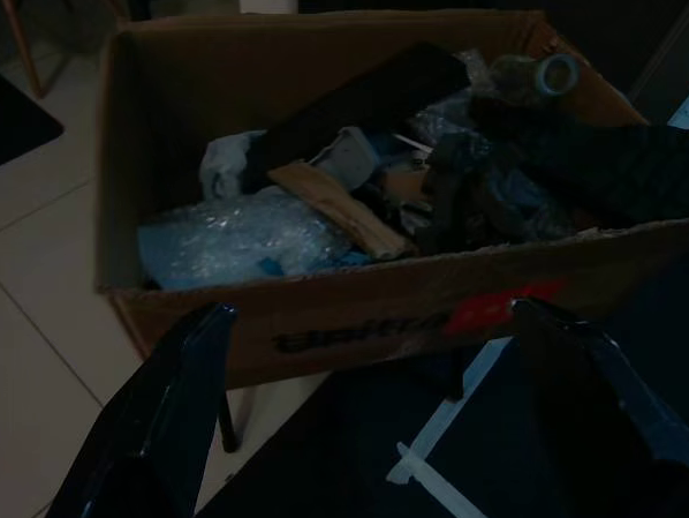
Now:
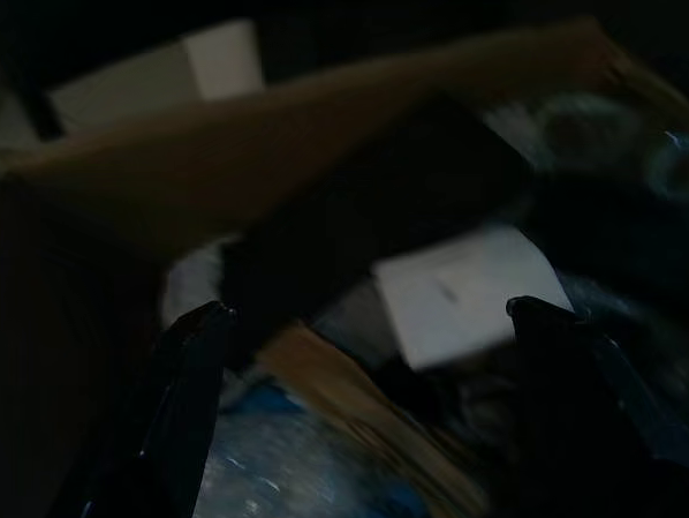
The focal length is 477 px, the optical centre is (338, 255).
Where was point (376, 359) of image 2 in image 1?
[350, 187]
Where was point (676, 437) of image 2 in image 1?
on the gripper
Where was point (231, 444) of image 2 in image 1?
[243, 209]
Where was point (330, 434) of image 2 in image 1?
[309, 211]
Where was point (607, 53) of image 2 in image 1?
[545, 32]
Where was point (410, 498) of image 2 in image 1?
[356, 255]
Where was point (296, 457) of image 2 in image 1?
[285, 219]
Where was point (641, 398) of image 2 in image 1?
on the gripper
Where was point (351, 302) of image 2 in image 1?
[337, 144]
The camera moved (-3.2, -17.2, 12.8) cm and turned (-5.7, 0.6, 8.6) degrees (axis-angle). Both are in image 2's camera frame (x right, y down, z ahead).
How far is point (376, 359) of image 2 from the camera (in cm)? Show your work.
In image 1: (350, 187)
Lens distortion: small
Without the rotation = (350, 187) rotated by (5.7, -0.6, -8.6) degrees = (331, 137)
Shift in y = 137 - 359 = -222 px
Pixels from centre = 137 - 255 = -118 px
Depth = (focal length * move down - pixels from centre * move ahead) / shift = (477 * (-17.2) - (-118) * 12.8) / (-222) = (-8204.4 - (-1510.4)) / (-222) = -6694 / (-222) = 30.2 cm
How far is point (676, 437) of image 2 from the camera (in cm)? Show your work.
In image 1: it moves with the camera, so can't triangulate
Depth by eye: about 6.3 cm
